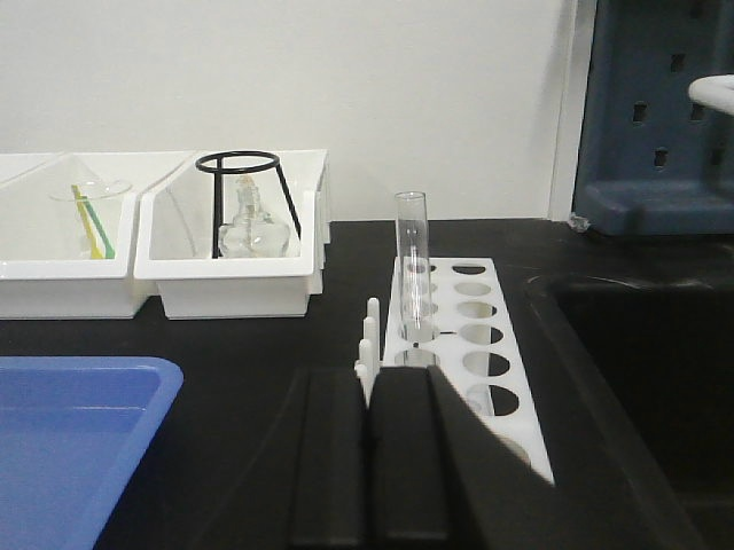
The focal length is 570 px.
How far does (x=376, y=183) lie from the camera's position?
29.81 inches

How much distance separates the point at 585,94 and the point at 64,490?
659 millimetres

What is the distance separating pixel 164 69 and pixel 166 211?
0.261 m

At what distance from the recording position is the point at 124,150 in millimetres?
749

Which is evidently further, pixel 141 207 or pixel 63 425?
pixel 141 207

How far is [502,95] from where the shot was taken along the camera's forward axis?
0.711 m

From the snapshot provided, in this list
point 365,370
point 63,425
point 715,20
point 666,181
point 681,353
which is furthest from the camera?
point 666,181

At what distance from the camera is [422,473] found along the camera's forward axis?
82 mm

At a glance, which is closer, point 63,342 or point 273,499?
point 273,499

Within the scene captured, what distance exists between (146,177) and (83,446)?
1.275 feet

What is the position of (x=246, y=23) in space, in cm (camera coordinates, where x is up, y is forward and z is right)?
(28.1, 68.4, -14.4)

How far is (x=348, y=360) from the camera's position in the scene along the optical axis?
464 mm

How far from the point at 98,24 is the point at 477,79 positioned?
0.462 m

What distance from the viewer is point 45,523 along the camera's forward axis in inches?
12.66

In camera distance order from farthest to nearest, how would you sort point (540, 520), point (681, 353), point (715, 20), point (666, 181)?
point (666, 181) > point (715, 20) > point (681, 353) > point (540, 520)

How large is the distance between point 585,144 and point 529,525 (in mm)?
711

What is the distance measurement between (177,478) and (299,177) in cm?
40.2

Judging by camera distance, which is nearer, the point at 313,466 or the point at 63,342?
the point at 313,466

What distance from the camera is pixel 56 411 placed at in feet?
1.336

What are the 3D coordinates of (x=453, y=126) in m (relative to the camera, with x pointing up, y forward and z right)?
(0.169, 0.726, 0.110)

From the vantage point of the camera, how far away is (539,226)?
737 millimetres

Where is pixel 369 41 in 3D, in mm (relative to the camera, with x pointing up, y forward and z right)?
(262, 689, 4)

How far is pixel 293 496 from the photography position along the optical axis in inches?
2.99
